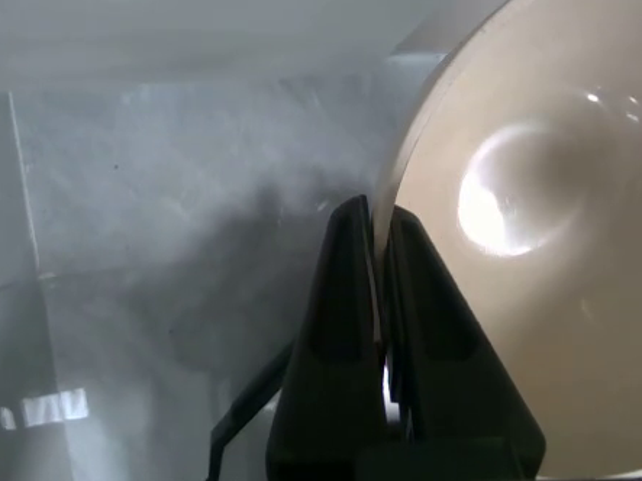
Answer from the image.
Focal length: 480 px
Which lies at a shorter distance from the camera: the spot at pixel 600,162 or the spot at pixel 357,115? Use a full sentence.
Of the two, the spot at pixel 600,162 and the spot at pixel 357,115, the one nearest the camera is the spot at pixel 600,162.
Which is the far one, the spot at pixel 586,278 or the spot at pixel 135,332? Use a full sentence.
Seen from the camera, of the spot at pixel 586,278 and the spot at pixel 135,332 the further one is the spot at pixel 135,332.
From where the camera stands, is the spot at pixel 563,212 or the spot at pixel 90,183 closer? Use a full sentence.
Of the spot at pixel 563,212 and the spot at pixel 90,183, the lower depth value goes to the spot at pixel 563,212.
